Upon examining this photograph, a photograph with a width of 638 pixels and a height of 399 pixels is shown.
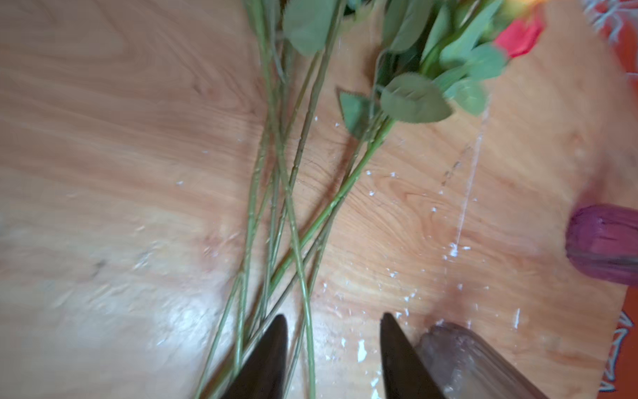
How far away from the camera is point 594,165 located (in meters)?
0.36

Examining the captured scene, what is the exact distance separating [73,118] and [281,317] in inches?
6.05

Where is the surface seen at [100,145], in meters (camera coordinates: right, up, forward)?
(-0.125, 0.029, 0.142)

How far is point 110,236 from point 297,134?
132mm

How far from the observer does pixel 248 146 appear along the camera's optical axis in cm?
17.0

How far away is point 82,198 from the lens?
0.14 m

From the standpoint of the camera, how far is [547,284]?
345 millimetres

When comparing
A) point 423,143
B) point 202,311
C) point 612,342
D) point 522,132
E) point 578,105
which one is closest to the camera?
point 202,311

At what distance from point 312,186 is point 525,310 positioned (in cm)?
36.9

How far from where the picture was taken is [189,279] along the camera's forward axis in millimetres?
168

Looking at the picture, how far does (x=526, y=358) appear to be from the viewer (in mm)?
346

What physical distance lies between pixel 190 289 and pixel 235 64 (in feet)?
0.48

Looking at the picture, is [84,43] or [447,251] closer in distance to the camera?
[84,43]

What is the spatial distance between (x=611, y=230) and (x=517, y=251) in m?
0.14

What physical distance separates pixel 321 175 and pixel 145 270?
5.19 inches

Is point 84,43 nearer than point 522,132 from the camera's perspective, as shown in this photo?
Yes

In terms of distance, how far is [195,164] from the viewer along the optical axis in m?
0.16

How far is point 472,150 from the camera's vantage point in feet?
0.82

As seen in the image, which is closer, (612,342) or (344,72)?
(344,72)

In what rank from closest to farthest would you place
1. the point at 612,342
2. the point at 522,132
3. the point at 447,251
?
the point at 447,251 → the point at 522,132 → the point at 612,342

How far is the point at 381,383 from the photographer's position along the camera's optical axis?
0.806ft

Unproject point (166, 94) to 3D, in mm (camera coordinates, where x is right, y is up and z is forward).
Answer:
(-94, 61, 150)

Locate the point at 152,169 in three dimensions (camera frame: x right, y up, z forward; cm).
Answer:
(-10.3, 1.8, 15.3)
